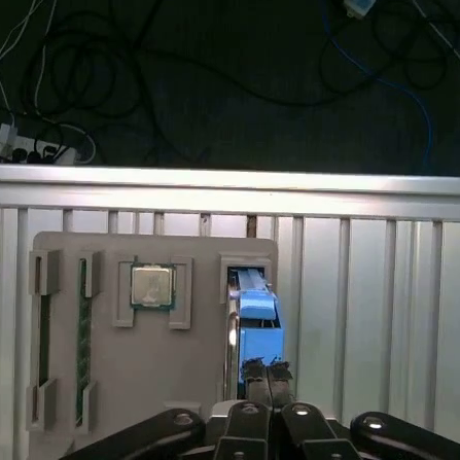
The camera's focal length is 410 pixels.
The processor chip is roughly 0.033 meters across.
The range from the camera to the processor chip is 0.328 meters.
